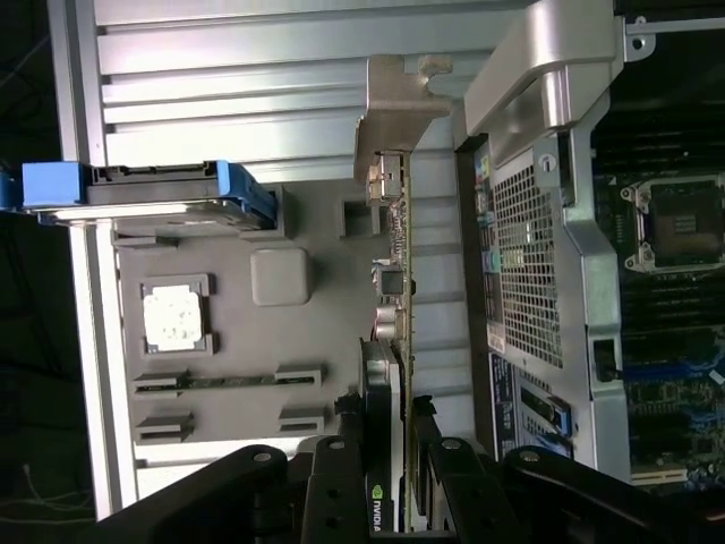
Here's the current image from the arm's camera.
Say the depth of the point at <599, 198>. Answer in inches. 13.8
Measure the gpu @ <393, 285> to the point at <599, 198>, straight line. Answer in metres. 0.276
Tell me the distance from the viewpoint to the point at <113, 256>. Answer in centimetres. 36.5
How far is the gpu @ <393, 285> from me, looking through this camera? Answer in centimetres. 15.2
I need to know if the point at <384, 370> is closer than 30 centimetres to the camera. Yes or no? yes
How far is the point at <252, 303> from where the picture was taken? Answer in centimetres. 36.2
